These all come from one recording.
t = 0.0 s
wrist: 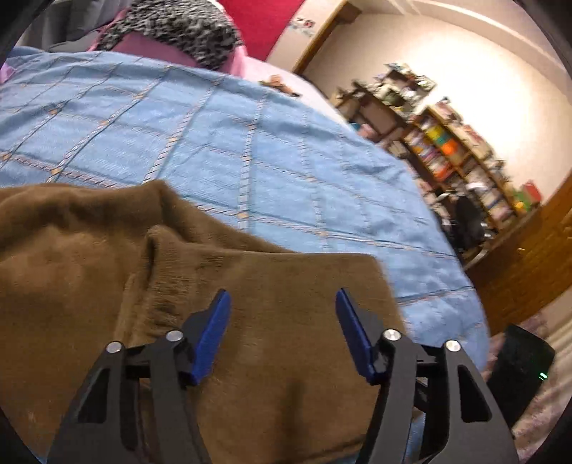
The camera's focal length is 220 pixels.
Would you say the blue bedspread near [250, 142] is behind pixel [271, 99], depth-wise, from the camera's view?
no
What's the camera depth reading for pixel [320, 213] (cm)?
In camera coordinates, pixel [320, 213] has a depth of 36.5cm.
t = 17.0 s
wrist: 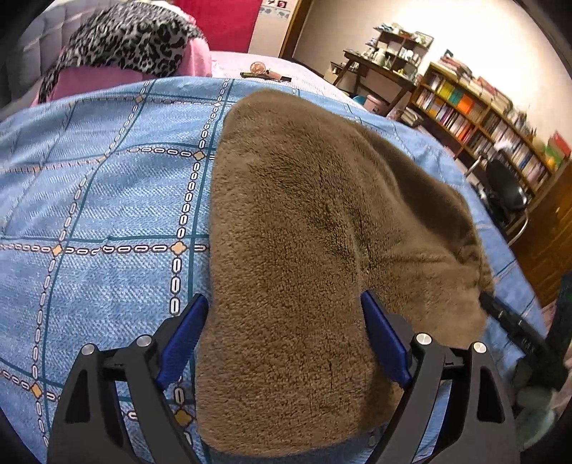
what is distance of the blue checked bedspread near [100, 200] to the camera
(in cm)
From where the picture was taken, the blue checked bedspread near [100, 200] is about 16.0cm away.
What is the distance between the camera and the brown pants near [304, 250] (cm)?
The camera sees the brown pants near [304, 250] at a depth of 9.5cm.
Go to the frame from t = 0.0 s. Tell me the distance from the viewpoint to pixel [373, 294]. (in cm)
From the lens, pixel [373, 294] is about 22.5cm away.
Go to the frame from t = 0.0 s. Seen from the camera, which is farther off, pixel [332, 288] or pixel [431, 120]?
When pixel [332, 288] and pixel [431, 120] are compared by camera distance, the farther is pixel [431, 120].
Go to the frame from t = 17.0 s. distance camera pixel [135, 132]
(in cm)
The distance from the camera to pixel [135, 132] is 22.0cm.
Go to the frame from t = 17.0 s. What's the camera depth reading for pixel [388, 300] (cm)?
In camera coordinates, pixel [388, 300] has a depth of 10.7cm.
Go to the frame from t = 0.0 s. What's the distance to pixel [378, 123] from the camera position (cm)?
The camera is separated from pixel [378, 123] by 271.4cm.
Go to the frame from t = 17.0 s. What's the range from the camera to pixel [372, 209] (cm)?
In camera coordinates, pixel [372, 209] has a depth of 12.6cm.
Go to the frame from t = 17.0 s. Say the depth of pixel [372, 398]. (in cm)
The range from the camera to pixel [372, 398] is 6.9cm.
